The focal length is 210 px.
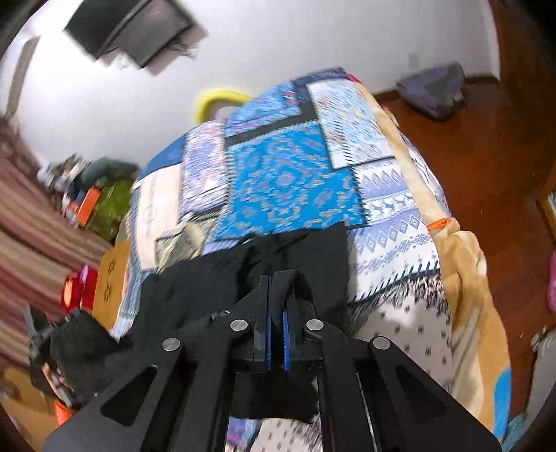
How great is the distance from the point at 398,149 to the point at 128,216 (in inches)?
49.72

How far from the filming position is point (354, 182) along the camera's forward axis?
33.3 centimetres

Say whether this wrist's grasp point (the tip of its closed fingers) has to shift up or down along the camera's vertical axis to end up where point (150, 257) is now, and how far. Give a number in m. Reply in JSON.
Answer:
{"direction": "down", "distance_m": 0.036}

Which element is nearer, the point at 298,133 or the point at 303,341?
the point at 303,341

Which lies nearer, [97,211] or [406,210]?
[406,210]

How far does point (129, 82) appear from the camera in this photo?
2.849 ft

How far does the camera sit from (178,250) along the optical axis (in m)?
0.40

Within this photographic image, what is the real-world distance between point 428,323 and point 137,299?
61.7 centimetres

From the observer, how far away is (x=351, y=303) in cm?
23.3

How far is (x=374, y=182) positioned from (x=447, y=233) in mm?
151

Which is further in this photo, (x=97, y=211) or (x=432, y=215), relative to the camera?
(x=97, y=211)

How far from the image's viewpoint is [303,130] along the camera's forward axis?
42.0 cm

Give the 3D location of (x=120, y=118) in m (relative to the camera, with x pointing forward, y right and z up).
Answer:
(1.067, -1.057, 0.781)

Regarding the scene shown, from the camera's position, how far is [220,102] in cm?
109.5

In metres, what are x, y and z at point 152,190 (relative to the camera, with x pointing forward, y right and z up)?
(0.567, -0.359, 0.122)

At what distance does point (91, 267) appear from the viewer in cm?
98.8

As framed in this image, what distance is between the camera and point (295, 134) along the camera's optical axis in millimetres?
425

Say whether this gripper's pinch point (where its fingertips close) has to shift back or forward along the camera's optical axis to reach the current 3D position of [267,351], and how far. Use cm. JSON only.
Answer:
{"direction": "back", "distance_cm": 6.4}

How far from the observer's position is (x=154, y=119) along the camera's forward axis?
3.743 feet

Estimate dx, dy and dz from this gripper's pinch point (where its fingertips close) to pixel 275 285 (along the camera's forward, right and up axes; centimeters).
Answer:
(-2.8, 0.1, 1.0)

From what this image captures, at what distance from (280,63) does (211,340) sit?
128.7cm

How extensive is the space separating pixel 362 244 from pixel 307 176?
0.17 m

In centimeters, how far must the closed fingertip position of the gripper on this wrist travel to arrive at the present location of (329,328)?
6.0

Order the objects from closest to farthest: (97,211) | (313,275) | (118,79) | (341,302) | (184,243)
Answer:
(341,302), (313,275), (184,243), (118,79), (97,211)

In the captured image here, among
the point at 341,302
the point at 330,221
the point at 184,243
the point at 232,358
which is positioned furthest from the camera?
the point at 184,243

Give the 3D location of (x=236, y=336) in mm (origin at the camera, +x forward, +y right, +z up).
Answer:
(69, -13, -37)

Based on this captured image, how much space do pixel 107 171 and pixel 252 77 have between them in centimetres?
123.9
